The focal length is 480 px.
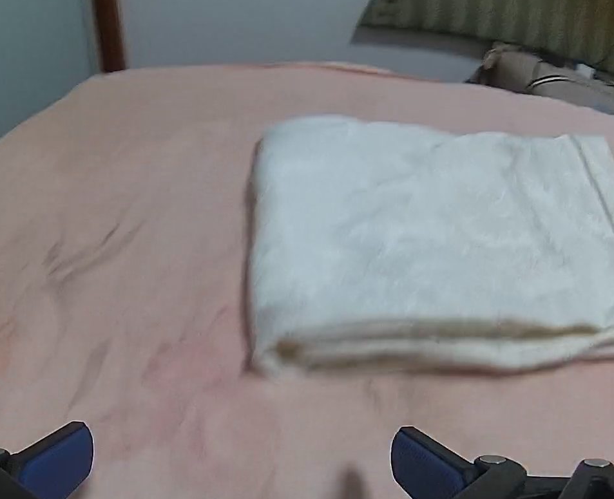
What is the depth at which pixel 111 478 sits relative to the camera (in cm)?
16.1

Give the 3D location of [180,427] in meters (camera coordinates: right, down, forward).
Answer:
(-0.052, 0.074, 0.185)

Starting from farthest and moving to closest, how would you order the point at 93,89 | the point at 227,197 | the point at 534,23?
the point at 534,23
the point at 93,89
the point at 227,197

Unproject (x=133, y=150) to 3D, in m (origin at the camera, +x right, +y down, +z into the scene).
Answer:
(-0.150, -0.091, 0.399)

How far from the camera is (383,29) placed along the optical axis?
4.419 ft

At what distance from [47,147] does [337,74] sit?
0.381 m

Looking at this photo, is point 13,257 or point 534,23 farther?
point 534,23

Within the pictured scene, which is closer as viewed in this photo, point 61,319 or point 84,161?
point 61,319

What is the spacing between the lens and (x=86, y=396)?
0.626 ft

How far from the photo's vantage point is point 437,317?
0.201 metres

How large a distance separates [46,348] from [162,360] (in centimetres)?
6.3

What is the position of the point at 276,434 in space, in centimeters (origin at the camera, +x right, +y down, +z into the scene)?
(-1.2, 7.6, 18.7)

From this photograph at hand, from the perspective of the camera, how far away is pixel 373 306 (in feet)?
0.675

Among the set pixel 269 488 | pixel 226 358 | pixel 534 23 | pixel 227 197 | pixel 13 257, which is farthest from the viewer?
pixel 534 23

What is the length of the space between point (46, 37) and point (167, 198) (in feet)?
3.546

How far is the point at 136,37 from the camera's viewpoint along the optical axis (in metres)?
1.416

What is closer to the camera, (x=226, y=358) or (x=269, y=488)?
(x=269, y=488)

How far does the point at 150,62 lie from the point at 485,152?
1413 millimetres

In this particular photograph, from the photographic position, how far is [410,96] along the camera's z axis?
574 mm

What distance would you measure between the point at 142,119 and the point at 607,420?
472mm

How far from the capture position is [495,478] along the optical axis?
3.29 inches

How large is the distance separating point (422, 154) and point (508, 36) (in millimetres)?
1211

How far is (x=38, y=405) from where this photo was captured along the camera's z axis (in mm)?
183
